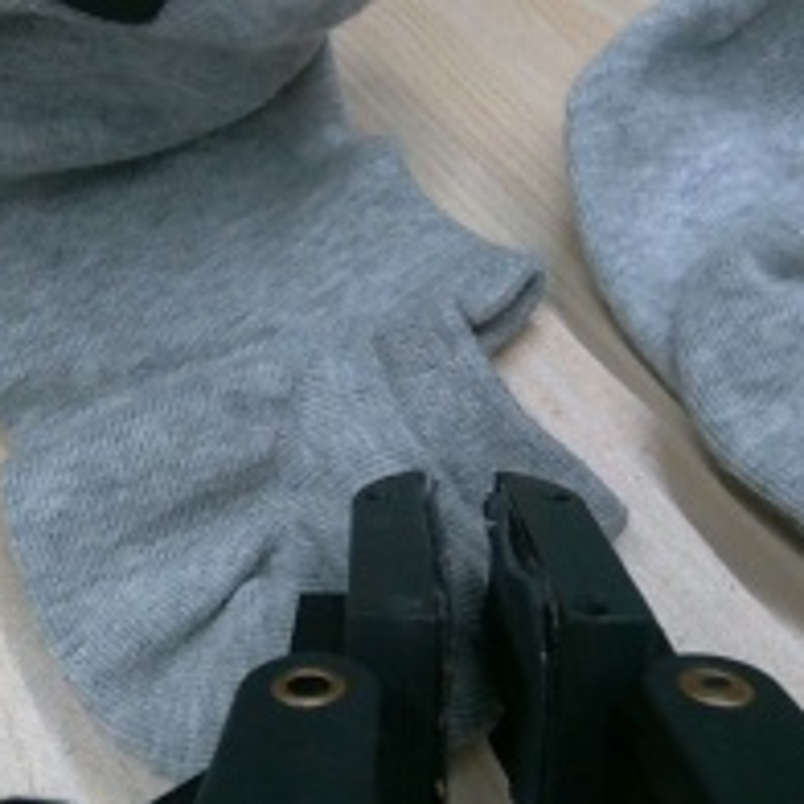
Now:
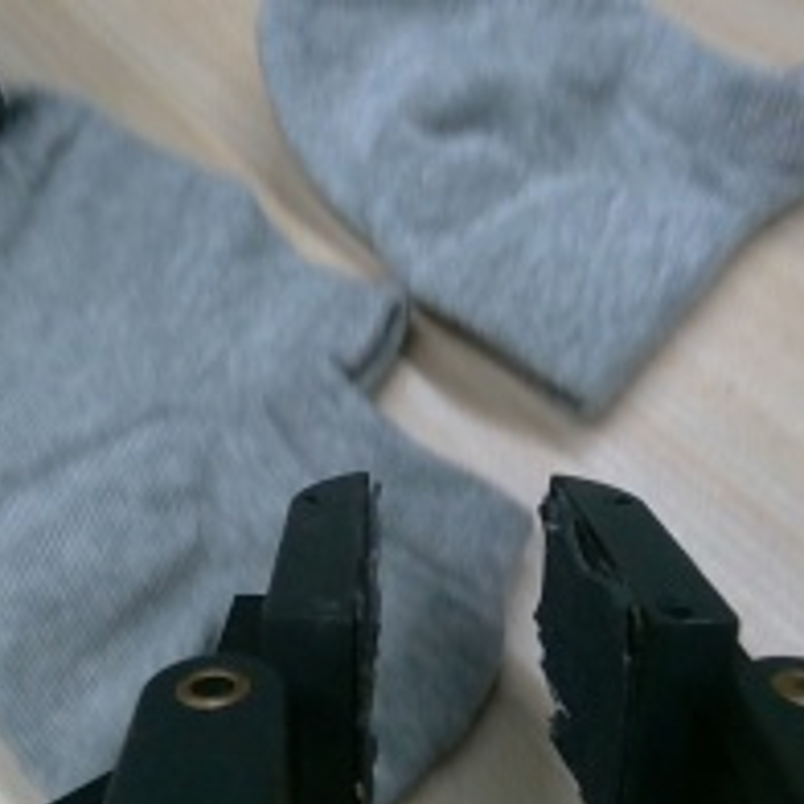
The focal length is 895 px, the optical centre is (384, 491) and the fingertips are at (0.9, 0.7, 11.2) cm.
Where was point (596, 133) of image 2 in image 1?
out of view
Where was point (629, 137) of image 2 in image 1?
out of view
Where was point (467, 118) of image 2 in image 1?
out of view
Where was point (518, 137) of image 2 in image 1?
out of view
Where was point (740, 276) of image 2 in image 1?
out of view
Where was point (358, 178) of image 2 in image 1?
[667, 306]
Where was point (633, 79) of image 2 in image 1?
out of view
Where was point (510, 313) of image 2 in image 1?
out of view
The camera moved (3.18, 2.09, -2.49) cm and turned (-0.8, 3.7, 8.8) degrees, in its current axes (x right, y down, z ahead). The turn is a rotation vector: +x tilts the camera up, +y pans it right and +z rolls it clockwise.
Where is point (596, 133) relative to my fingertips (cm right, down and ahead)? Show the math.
In image 1: out of view, so can't triangulate
Estimated depth ≈ 15.0 cm
Right of the camera = (x − centre x) × depth ÷ focal length = (596 − 384) × 15.0 ÷ 895 = 3.6 cm
Down from the camera = (y − centre y) × depth ÷ focal length = (133 − 491) × 15.0 ÷ 895 = -6.0 cm
Offset = (right, down, depth) − fingertips = (3.6, -6.0, 15.0) − (0.9, 0.7, 11.2) = (2.7, -6.7, 3.8) cm
Would closing now pinch that exact spot? no
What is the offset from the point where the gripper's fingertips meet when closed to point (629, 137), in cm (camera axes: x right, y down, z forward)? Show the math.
In image 1: out of view, so can't triangulate
Estimated depth ≈ 15.0 cm
Right of the camera = (x − centre x) × depth ÷ focal length = (629 − 384) × 15.0 ÷ 895 = 4.1 cm
Down from the camera = (y − centre y) × depth ÷ focal length = (137 − 491) × 15.0 ÷ 895 = -5.9 cm
Offset = (right, down, depth) − fingertips = (4.1, -5.9, 15.0) − (0.9, 0.7, 11.2) = (3.2, -6.6, 3.8) cm
Would closing now pinch that exact spot? no
